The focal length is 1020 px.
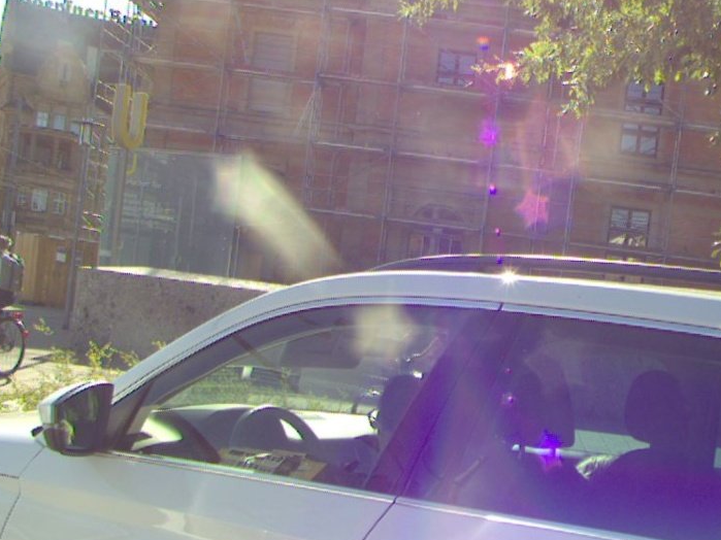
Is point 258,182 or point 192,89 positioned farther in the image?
point 192,89

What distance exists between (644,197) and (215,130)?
1394 centimetres

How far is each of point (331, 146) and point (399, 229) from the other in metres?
3.25

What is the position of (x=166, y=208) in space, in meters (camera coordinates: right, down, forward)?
(-4.56, -1.39, 25.57)

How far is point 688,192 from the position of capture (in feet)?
102

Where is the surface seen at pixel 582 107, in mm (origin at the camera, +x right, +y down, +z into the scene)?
(1384, -973, 6272)

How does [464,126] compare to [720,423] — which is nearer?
[720,423]

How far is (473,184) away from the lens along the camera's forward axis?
107 ft

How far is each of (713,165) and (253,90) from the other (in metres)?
15.2

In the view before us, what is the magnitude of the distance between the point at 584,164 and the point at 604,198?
1275 millimetres

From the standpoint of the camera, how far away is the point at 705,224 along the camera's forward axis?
32070mm

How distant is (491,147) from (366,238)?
16.1 feet

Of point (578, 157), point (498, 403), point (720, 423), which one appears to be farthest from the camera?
point (578, 157)

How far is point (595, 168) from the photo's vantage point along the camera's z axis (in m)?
32.7

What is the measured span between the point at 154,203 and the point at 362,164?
9.21 metres

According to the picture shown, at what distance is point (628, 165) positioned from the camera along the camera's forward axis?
3228cm

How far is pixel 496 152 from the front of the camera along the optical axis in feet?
103

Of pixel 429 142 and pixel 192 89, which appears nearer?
pixel 429 142

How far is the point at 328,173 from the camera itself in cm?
3414

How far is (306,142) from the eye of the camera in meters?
34.1

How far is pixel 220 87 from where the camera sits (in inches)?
1374

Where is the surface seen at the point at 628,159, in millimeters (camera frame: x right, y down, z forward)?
(8750, -3506, 32534)

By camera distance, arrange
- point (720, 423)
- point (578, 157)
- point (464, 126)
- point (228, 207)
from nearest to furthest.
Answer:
point (720, 423) → point (228, 207) → point (578, 157) → point (464, 126)
